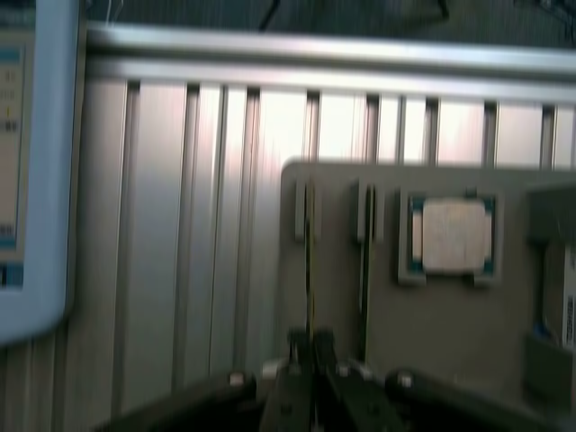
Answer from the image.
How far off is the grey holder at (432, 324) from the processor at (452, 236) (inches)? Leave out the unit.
2.3
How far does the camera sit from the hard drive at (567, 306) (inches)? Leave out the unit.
7.9
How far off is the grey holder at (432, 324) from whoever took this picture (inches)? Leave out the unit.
8.9
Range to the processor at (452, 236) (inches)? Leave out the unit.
8.4
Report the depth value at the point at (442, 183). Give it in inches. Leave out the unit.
8.9
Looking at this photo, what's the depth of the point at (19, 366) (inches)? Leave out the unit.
9.2
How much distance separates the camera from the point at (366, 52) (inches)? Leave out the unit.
9.3
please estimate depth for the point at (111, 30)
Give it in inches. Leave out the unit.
9.2
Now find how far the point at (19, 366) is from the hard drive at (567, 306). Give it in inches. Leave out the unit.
13.6
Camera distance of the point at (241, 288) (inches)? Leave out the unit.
9.2
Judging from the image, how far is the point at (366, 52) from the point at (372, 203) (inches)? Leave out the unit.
4.2
